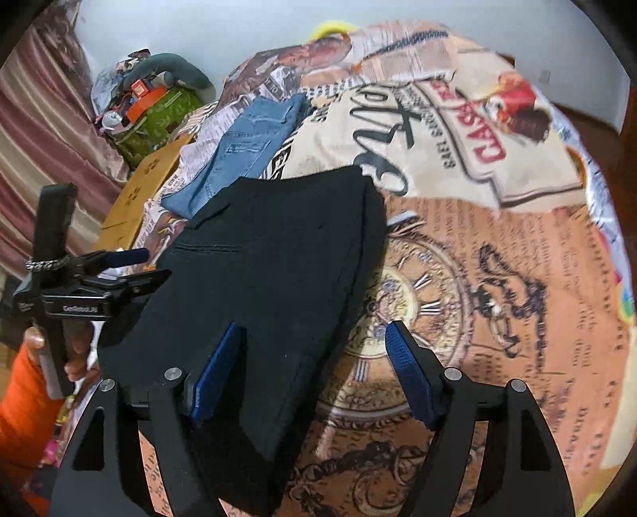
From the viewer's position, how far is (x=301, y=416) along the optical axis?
4.04 inches

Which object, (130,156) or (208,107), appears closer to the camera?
(208,107)

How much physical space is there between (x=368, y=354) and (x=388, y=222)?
10.7 centimetres

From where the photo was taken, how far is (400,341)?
0.309 feet

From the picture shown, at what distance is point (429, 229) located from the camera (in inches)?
6.49

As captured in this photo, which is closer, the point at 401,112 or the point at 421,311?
the point at 421,311

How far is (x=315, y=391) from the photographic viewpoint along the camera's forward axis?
108mm

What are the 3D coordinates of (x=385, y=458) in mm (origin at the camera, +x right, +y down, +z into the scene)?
(36, 95, 88)

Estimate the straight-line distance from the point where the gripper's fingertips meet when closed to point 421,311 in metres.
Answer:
0.07

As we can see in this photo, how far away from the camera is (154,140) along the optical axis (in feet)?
3.88

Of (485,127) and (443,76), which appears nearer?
(485,127)

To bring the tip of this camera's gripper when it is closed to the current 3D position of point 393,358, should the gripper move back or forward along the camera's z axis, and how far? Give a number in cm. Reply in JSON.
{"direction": "back", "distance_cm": 3.0}

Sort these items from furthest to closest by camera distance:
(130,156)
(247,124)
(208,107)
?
(130,156)
(208,107)
(247,124)

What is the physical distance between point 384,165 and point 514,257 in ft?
0.50

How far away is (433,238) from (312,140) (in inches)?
7.21

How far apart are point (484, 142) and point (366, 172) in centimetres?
13.9

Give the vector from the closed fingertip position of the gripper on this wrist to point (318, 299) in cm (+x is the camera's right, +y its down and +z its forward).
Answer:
(0.3, -1.8, 0.2)

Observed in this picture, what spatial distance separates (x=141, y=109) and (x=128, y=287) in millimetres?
1463

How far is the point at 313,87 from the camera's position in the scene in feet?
1.45

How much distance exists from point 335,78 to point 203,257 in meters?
0.48

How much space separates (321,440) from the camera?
100 mm

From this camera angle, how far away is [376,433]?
0.324ft

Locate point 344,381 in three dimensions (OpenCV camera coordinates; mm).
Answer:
(18, 63, 121)

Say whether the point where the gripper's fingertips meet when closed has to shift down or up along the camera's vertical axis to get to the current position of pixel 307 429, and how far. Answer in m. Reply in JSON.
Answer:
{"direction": "down", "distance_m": 0.046}

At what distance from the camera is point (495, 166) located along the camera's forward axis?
181 millimetres

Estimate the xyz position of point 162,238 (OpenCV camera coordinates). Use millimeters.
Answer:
(-270, -47, 386)

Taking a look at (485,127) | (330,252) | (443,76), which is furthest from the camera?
(443,76)
